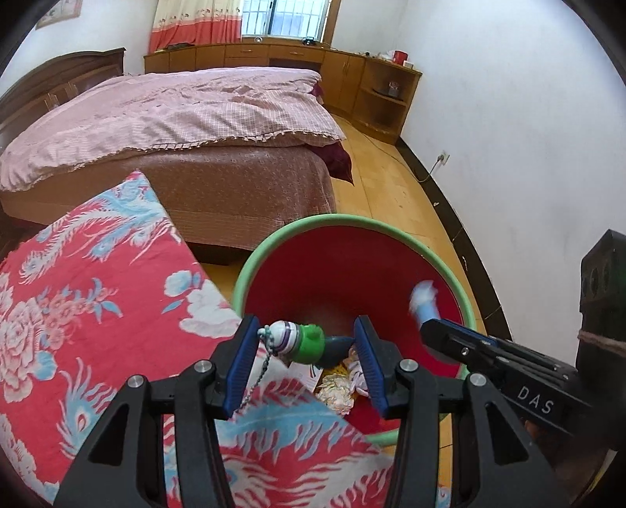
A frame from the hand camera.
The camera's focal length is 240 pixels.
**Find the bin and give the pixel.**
(274, 242)

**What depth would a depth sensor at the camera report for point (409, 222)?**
Around 48.9 inches.

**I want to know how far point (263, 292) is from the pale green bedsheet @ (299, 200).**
There isn't a pale green bedsheet in this view.

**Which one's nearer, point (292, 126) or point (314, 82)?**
Looks like point (292, 126).

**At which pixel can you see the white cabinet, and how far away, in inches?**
I don't see any white cabinet in this image.

